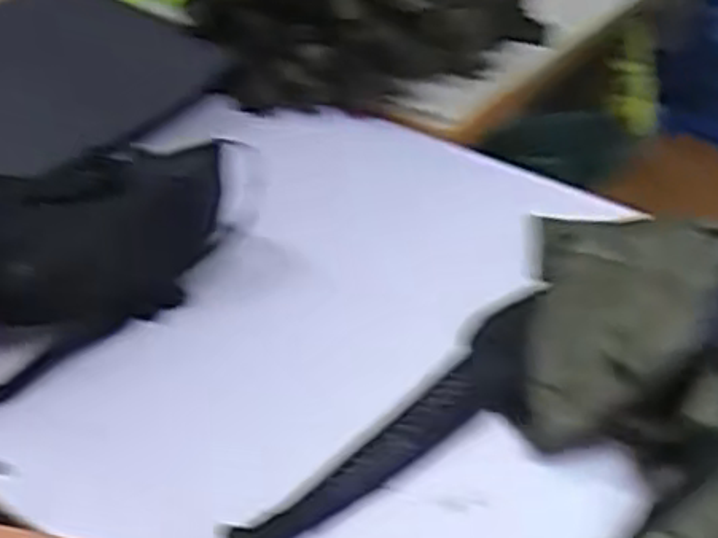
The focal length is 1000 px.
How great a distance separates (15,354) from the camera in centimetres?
71.8

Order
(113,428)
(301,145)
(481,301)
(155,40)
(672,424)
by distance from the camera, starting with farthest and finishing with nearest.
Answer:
(155,40) → (301,145) → (481,301) → (113,428) → (672,424)

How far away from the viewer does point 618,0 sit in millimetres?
1531

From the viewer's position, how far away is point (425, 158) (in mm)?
969

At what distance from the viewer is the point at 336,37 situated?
3.283 feet

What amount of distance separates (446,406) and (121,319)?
0.258 meters

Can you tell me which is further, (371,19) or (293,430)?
(371,19)

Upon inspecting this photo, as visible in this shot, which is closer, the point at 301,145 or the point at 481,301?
the point at 481,301

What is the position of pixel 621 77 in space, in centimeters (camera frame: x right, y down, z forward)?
(42.1, -30.7, 161.1)

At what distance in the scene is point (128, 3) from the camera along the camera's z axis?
3.749 ft

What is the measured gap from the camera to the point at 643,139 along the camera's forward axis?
1.725 metres

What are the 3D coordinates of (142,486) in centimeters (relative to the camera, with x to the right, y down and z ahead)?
(-16.2, 16.2, 74.1)

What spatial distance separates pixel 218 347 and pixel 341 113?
365 millimetres

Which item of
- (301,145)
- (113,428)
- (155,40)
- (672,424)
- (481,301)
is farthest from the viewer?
(155,40)

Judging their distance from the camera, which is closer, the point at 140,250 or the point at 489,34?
the point at 140,250

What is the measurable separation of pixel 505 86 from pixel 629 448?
571 mm

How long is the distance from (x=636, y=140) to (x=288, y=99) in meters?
0.861

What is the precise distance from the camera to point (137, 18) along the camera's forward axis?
1.130m

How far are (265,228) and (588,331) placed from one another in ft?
0.949

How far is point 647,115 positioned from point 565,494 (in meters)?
1.143

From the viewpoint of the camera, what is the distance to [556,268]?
83.7 centimetres

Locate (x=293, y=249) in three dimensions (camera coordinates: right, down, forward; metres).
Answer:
(-0.056, -0.017, 0.847)

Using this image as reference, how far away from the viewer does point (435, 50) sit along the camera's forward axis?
3.476 ft
